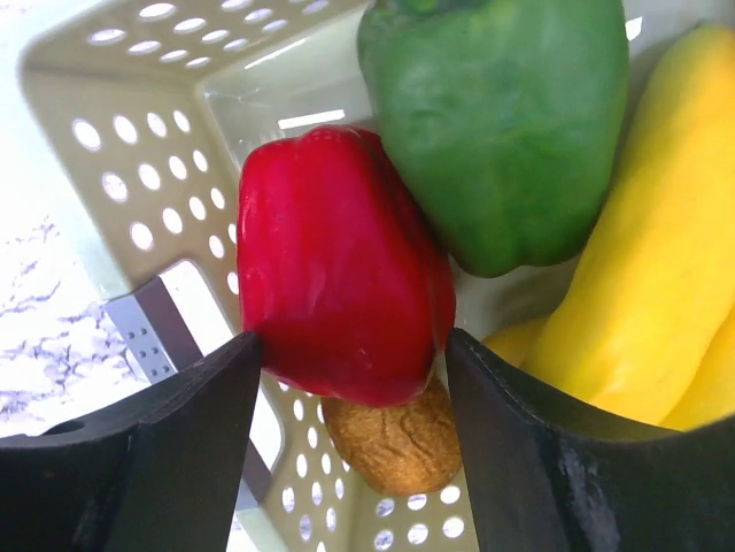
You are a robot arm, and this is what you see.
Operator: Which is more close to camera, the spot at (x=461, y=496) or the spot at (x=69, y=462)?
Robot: The spot at (x=69, y=462), I think.
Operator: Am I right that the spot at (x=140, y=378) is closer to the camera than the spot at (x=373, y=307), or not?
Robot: Nope.
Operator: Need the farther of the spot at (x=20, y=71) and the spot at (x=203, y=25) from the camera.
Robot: The spot at (x=203, y=25), I'd say.
